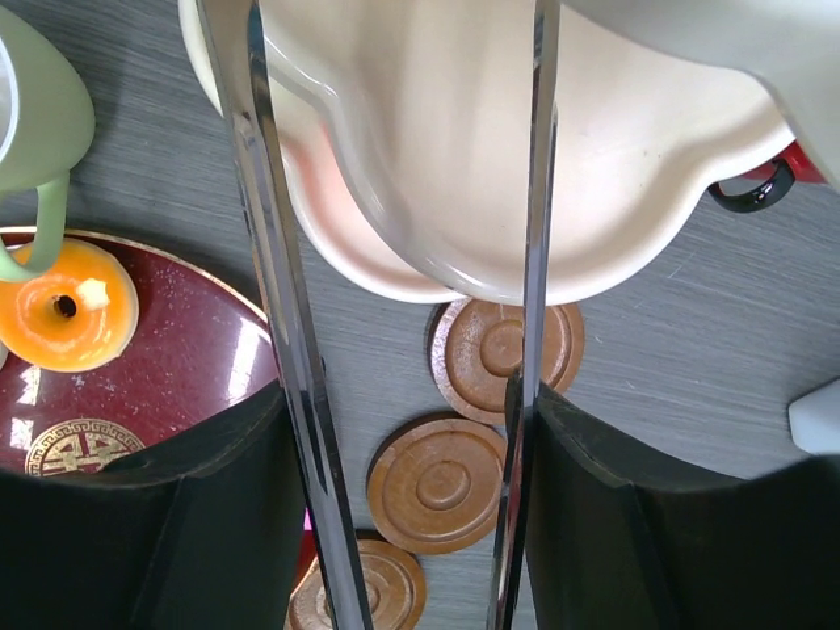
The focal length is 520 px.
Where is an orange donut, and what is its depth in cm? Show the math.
Position in the image: (68, 320)
Edges: (11, 351), (127, 274)
Size in the image = sqrt((127 - 11)^2 + (351 - 274)^2) = 139 px
Physical size: about 7.0 cm
Depth = focal length * physical size / size in the image = 520 * 7.0 / 139 = 26.2 cm
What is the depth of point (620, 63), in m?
0.17
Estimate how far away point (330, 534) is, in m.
0.11
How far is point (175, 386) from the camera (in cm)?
31.0
